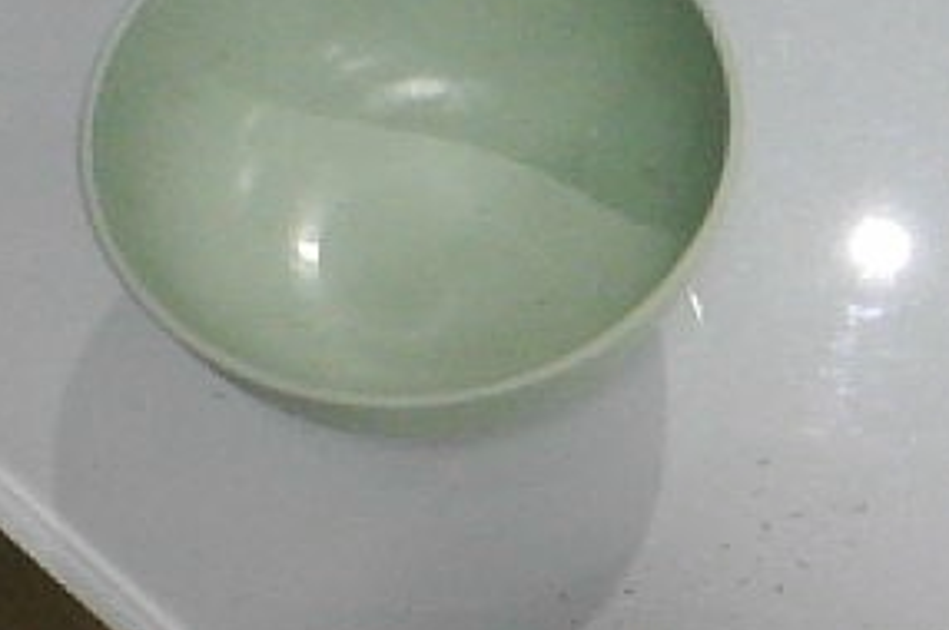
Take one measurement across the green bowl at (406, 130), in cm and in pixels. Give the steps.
Physical size ~ 12.8 cm
Edges: (87, 139), (725, 139)
Apparent size = 725 - 87 = 638 px
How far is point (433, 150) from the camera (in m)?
0.379
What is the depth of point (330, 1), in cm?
37.0
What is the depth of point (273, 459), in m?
0.365
